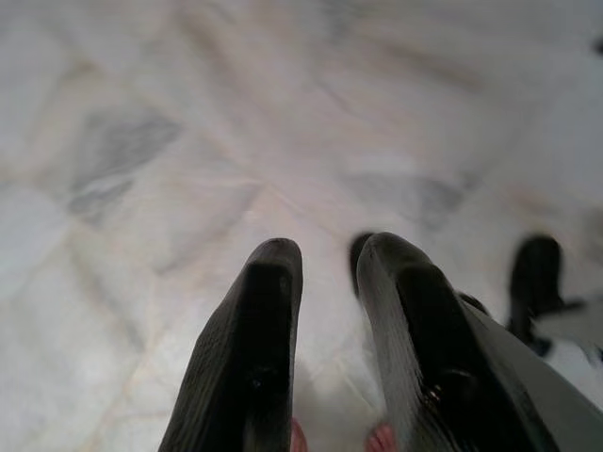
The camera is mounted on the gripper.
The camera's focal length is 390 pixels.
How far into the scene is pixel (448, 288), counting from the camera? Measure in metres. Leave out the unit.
0.071
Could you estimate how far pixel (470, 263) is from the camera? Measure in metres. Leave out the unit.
0.605
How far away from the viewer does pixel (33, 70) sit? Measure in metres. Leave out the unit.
0.821
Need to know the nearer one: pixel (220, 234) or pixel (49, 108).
pixel (220, 234)
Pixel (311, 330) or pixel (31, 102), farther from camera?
pixel (31, 102)
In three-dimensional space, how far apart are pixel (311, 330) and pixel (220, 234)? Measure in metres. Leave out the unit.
0.219
